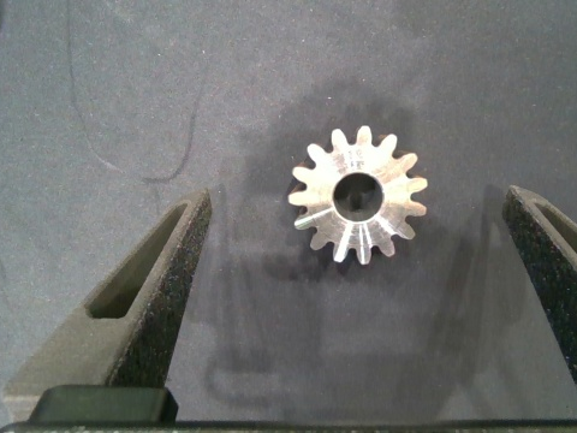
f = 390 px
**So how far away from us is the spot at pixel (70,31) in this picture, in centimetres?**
about 14.2 cm

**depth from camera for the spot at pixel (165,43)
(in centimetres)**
about 13.9 cm

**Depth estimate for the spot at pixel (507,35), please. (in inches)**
about 4.9 in

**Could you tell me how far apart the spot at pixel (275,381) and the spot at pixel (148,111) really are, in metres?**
about 0.116 m

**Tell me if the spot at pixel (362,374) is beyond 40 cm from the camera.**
no

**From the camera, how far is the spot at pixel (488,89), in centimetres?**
about 12.8 cm

